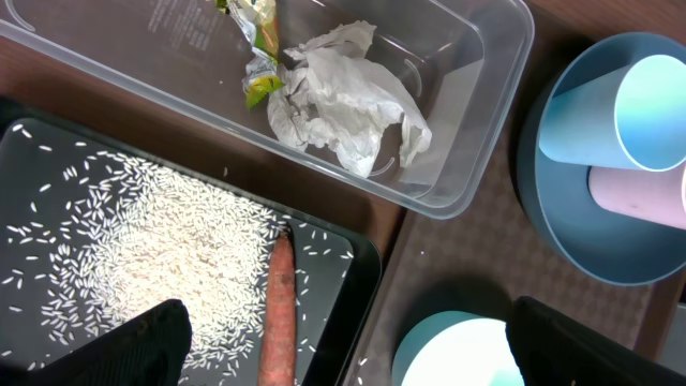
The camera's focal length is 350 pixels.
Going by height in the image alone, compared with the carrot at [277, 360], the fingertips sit higher.
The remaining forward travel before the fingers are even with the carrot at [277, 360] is 9.6 cm.
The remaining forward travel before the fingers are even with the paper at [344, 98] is 14.7 cm.
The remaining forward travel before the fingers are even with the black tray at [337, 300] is 14.0 cm.
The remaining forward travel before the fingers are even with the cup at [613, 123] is 15.6 cm.
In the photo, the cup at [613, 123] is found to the right of the gripper.
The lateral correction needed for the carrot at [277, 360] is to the left.
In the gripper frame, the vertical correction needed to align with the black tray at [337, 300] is 12.5 cm down.
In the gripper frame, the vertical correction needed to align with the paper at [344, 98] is 3.1 cm up.
